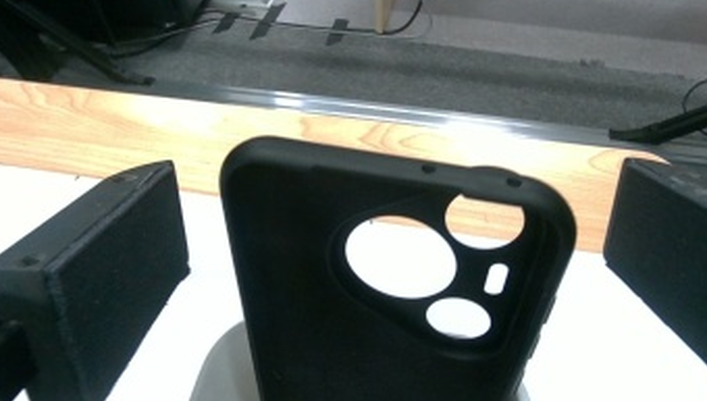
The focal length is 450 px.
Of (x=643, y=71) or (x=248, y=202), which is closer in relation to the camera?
(x=248, y=202)

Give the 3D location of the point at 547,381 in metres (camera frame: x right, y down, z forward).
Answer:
(0.096, 0.089, 0.222)

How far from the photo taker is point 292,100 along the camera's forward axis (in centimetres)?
133.2

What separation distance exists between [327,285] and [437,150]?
0.231 metres

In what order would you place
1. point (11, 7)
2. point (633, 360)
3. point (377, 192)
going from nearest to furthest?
point (377, 192)
point (633, 360)
point (11, 7)

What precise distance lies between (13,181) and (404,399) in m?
0.309

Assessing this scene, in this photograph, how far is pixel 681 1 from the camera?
1556mm

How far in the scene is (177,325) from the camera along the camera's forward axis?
0.243 metres

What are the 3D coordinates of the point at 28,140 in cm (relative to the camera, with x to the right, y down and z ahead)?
(-25.8, -4.8, 36.1)

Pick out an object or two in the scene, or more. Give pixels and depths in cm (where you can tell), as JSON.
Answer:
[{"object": "metal rail", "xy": [360, 111]}, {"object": "phone case", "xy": [391, 312], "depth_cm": 12.3}]

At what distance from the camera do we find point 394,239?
0.871 ft

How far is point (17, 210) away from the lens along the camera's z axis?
0.295 m

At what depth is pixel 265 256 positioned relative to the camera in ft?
0.369

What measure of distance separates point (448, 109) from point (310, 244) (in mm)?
1247

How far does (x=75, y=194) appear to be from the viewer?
30.0 cm

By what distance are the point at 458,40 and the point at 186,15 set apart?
89.3cm

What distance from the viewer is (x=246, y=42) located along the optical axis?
151.4 centimetres

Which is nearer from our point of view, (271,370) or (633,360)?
(271,370)
